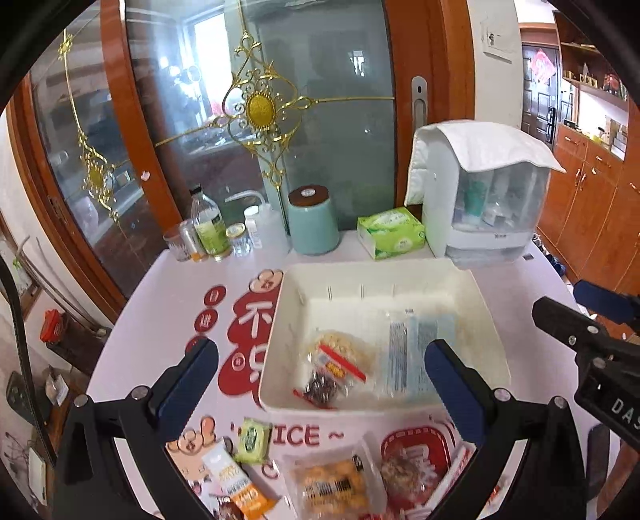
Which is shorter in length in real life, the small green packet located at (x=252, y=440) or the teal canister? The small green packet
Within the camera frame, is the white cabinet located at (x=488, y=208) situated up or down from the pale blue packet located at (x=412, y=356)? Up
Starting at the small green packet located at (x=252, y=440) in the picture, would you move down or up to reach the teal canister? Up
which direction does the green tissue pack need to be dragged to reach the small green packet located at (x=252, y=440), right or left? Left
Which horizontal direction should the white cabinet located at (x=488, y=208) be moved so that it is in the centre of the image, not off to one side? Left
